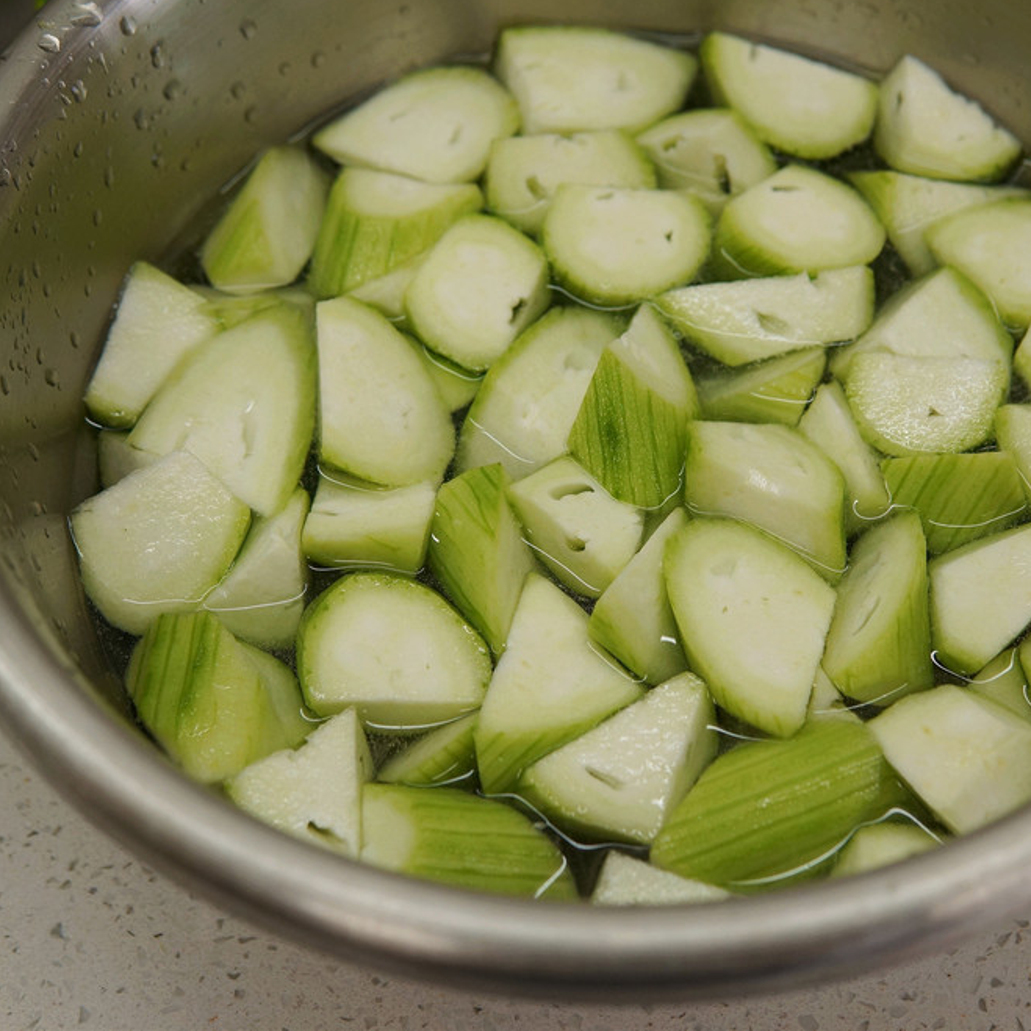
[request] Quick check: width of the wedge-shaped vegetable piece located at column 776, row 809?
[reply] The wedge-shaped vegetable piece located at column 776, row 809 has a width of 2.6 cm.
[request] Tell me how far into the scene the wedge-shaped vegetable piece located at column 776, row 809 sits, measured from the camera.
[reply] Looking through the camera, the wedge-shaped vegetable piece located at column 776, row 809 is about 34.2 cm away.
